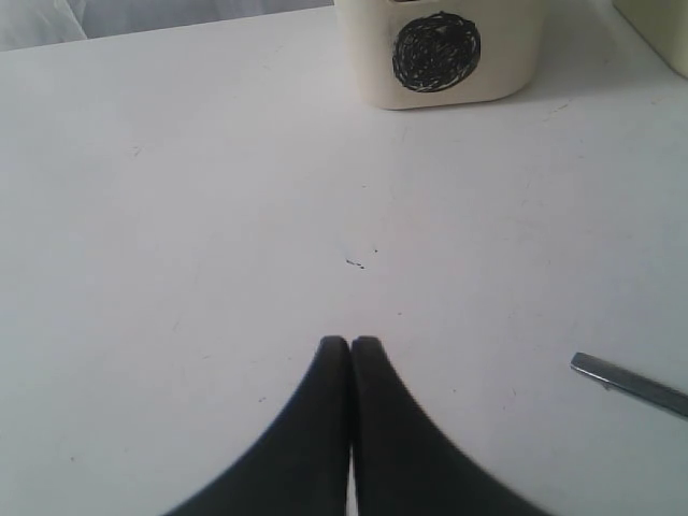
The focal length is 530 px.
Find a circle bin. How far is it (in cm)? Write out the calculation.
Position in the image: (435, 54)
Endpoints: (349, 54), (536, 54)
Size in pixels = 536 - 349 = 187 px
Real size ≈ 12.9 cm
Depth = focal length × real size / size in pixels = 530 × 12.9 / 187 = 36.6 cm
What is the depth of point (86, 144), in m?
0.459
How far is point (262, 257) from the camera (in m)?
0.311
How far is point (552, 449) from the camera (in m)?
0.203
